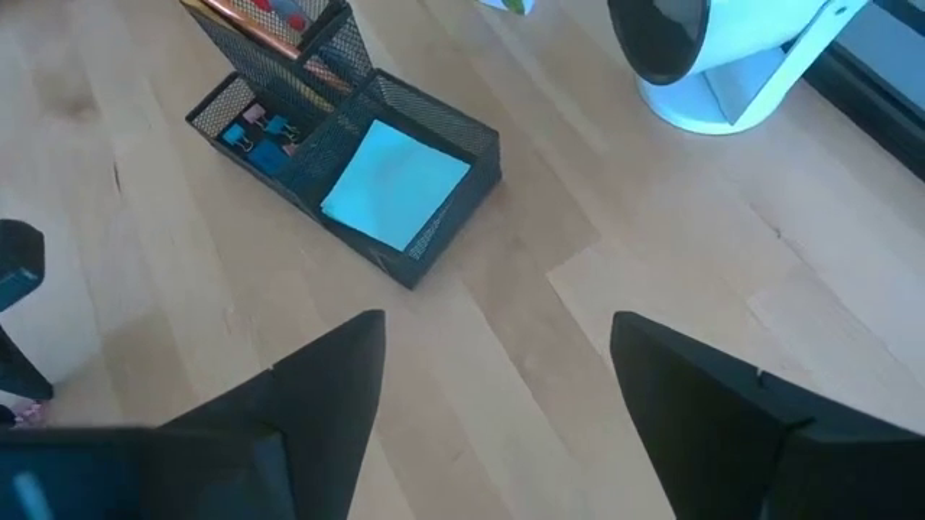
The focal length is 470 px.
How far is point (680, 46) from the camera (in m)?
0.257
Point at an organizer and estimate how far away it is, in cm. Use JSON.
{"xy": [328, 113], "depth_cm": 31.6}
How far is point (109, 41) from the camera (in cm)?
42.5
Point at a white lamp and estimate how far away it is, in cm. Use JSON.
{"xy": [685, 55], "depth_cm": 24.7}
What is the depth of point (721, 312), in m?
0.285
